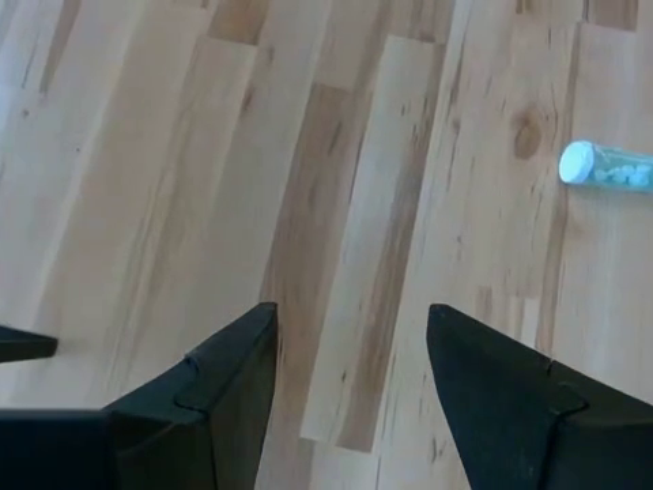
- pixel column 472, row 259 camera depth (centimeters): 28.4
- pixel column 299, row 418 camera range (centimeters): 26.1
- depth at pixel column 529, row 283 (centimeters): 28.1
- camera depth of pixel column 17, row 365 (centimeters): 26.1
- pixel column 577, row 275 range from camera (centimeters): 28.3
- range pixel column 577, row 275 to pixel column 299, row 418 (centimeters): 19.7
- depth of pixel column 355, row 119 (centimeters): 30.2
- pixel column 17, row 365–pixel column 472, row 259 distance (centimeters): 28.9
